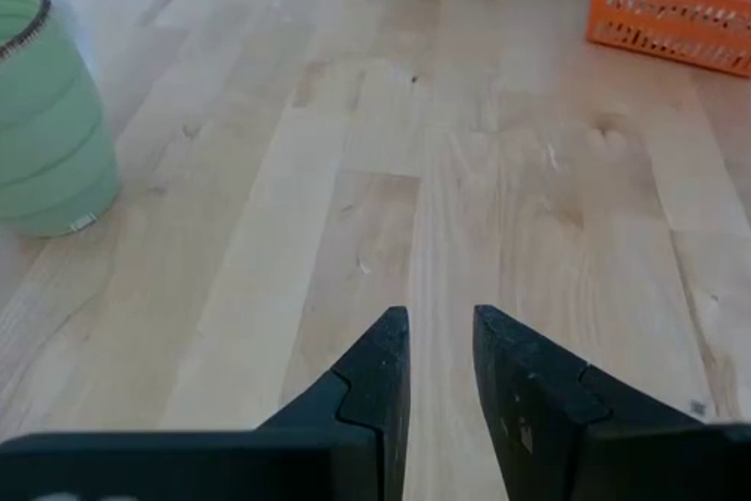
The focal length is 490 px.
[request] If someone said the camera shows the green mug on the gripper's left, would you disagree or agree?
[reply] agree
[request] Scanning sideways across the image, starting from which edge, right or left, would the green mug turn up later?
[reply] right
